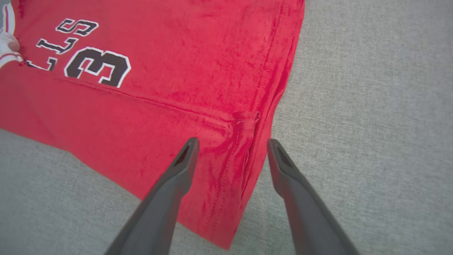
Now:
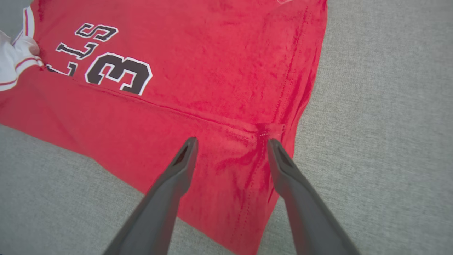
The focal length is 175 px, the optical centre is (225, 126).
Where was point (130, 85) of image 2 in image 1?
[108, 78]
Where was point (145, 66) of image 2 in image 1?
[124, 58]
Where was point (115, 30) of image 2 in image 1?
[95, 25]
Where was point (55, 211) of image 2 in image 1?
[33, 208]
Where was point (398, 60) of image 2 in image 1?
[374, 48]
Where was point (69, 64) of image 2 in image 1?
[49, 59]
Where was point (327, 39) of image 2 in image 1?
[304, 29]
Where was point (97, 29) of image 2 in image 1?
[77, 24]
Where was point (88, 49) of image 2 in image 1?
[68, 43]
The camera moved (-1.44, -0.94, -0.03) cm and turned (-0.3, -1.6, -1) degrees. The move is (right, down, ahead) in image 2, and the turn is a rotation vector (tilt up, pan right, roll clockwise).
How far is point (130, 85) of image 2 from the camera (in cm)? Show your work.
In image 1: (108, 78)
Lens distortion: small
With the camera's turn undone = (108, 78) rotated by (0.3, 1.6, 1) degrees = (116, 76)
Shift in x = 116 - 130 = -14 px
Pixels from centre = 116 - 225 = -109 px
Depth = (focal length * move right - pixels from centre * move ahead) / shift = (175 * (-1.44) - (-109) * (-0.03)) / (-14) = (-252 - 3.27) / (-14) = -255.27 / (-14) = 18.2 cm
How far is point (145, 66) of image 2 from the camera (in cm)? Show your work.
In image 1: (124, 58)
Lens distortion: small
With the camera's turn undone = (124, 58) rotated by (0.3, 1.6, 1) degrees = (131, 56)
Shift in x = 131 - 145 = -14 px
Pixels from centre = 131 - 225 = -94 px
Depth = (focal length * move right - pixels from centre * move ahead) / shift = (175 * (-1.44) - (-94) * (-0.03)) / (-14) = (-252 - 2.82) / (-14) = -254.82 / (-14) = 18.2 cm
